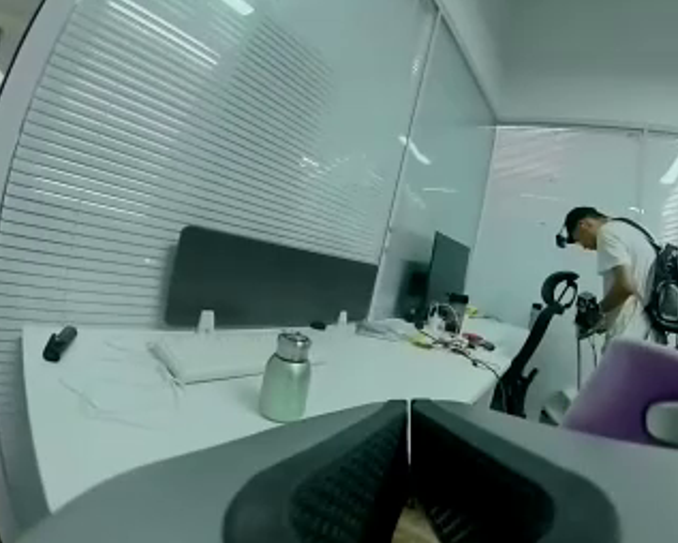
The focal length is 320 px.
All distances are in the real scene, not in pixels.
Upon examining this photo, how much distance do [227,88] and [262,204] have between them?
1.053ft

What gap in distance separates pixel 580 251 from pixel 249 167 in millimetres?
2211

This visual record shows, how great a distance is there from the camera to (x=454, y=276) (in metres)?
1.73

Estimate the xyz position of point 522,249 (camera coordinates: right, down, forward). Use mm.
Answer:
(1356, -157, 2135)

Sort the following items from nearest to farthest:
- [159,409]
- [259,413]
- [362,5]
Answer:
[159,409]
[259,413]
[362,5]

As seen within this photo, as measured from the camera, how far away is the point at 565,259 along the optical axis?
1943 mm

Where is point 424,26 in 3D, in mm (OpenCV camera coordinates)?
(375, -1213, 1301)

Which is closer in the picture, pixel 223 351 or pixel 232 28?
pixel 223 351

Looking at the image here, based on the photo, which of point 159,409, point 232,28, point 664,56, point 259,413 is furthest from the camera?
point 664,56

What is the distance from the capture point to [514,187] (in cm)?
220.5

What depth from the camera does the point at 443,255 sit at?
60.84 inches

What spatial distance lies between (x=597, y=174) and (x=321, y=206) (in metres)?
2.13

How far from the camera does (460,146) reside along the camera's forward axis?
5.931ft

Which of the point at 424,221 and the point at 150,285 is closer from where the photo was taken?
the point at 150,285

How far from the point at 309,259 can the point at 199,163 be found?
432 mm

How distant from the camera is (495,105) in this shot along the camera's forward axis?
2.14 meters

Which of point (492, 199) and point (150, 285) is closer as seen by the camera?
point (150, 285)

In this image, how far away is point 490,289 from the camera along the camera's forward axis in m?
2.25

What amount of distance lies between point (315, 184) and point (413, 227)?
0.68m

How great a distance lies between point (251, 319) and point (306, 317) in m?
0.22

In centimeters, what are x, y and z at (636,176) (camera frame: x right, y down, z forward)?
(210.6, -67.5, 164.6)

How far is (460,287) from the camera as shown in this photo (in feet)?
6.12

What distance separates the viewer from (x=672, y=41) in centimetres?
135.7
